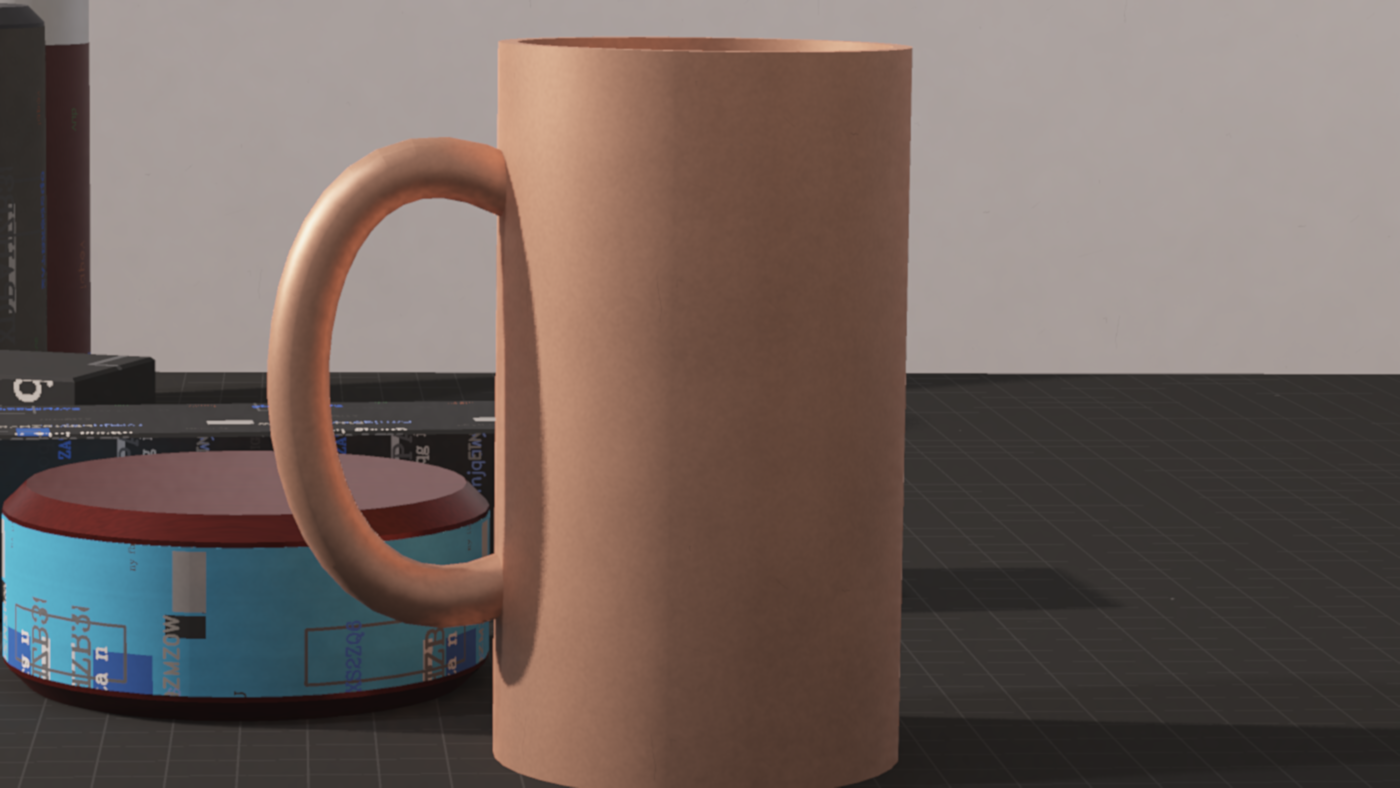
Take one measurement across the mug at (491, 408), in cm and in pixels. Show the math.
True size ≈ 10.0 cm
Opposite edges: (268, 404), (904, 417)
Size in pixels = sqrt((904 - 268)^2 + (417 - 404)^2) = 636 px
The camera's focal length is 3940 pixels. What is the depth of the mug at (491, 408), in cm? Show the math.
Distance = focal length * true size / size in pixels = 3940 * 10.0 / 636 = 61.9 cm
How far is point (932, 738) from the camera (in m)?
0.653
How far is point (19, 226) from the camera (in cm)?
95.4
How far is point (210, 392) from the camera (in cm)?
109.9
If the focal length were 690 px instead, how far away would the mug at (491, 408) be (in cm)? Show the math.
Distance = focal length * true size / size in pixels = 690 * 10.0 / 636 = 10.8 cm
